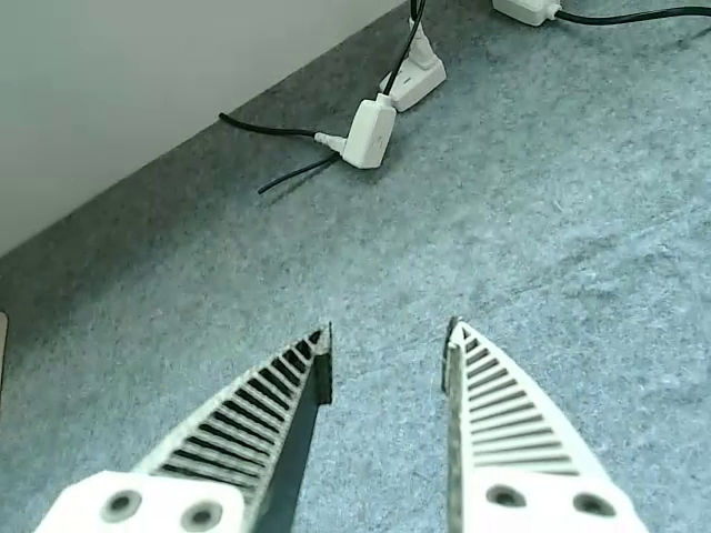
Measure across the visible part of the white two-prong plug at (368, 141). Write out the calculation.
Actual size ~ 3.8 cm
Opposite edges: (353, 120), (381, 159)
Size in the image = sqrt((381 - 353)**2 + (159 - 120)**2) = 48 px
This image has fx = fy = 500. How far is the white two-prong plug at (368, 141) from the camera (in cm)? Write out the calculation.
Depth = focal length * actual size / size in the image = 500 * 3.8 / 48 = 39.6 cm
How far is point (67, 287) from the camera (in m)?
0.521
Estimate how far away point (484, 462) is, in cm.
8.5
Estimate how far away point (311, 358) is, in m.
0.124
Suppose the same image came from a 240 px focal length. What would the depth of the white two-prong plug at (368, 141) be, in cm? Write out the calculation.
Depth = focal length * actual size / size in the image = 240 * 3.8 / 48 = 19.0 cm
